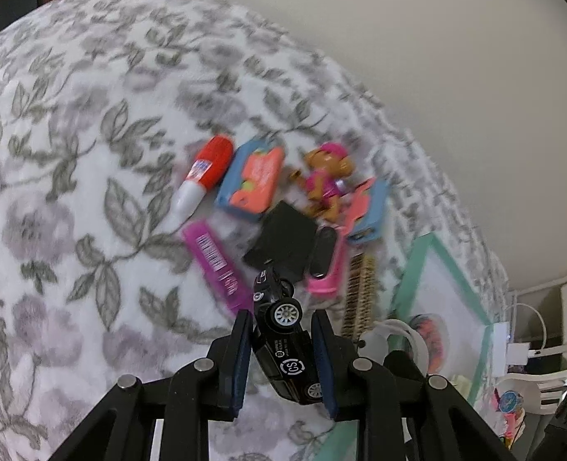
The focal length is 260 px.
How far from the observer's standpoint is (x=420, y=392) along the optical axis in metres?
0.06

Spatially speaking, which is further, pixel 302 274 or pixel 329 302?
pixel 329 302

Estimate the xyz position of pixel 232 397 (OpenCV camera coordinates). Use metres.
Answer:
(-0.015, 0.050, 0.064)

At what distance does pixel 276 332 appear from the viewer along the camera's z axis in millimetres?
99

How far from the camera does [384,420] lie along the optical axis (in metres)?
0.05

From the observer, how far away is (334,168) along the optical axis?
0.23 m

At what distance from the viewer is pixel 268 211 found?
21.0cm

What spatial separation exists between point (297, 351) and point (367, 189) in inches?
7.35

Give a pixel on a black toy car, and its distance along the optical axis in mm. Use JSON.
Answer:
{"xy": [284, 340], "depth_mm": 99}

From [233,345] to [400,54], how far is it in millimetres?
476

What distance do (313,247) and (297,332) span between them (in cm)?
9.3

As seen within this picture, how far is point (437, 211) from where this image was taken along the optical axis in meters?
0.34

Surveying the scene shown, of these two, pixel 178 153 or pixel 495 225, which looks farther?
pixel 495 225

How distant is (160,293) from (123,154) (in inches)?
4.63

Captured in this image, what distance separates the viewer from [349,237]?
9.09 inches

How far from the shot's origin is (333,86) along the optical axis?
33.6 centimetres

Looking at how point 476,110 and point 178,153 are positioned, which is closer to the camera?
point 178,153

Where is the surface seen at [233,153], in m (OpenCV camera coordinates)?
(-0.041, -0.065, 0.202)
